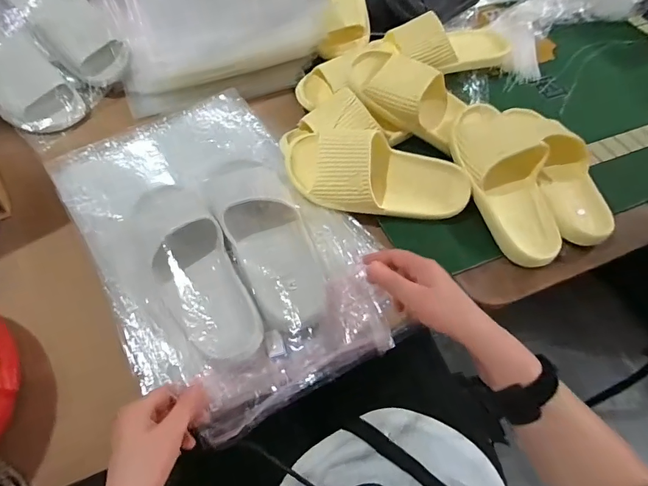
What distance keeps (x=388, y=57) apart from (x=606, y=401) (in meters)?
1.278

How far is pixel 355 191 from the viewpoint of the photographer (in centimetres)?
53.7

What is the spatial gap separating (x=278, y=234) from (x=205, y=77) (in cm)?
37.8

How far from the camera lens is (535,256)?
54.3cm

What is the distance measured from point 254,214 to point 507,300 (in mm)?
348

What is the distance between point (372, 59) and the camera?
613mm

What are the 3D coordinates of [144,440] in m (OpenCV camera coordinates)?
(-0.164, 0.179, 0.348)

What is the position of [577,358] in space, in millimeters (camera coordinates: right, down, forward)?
(764, 351, 1284)

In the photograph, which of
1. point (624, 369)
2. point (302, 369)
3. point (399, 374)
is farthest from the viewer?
point (624, 369)

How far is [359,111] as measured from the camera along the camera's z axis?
601 millimetres

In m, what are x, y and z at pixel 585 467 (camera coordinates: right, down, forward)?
(0.242, 0.210, 0.395)

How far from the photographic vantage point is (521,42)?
0.832m

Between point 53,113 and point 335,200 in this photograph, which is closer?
point 335,200

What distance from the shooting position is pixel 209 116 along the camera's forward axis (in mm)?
652

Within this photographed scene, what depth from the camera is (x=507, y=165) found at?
0.570 meters

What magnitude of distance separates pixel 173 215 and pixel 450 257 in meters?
0.400

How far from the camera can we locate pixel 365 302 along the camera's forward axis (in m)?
0.513

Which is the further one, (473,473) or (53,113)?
(53,113)

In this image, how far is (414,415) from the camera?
546 millimetres

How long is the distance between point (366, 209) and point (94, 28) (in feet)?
1.920

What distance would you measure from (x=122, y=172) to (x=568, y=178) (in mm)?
663

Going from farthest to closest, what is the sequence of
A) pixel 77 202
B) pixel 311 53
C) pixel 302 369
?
pixel 311 53
pixel 77 202
pixel 302 369

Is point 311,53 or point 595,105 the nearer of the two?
point 311,53
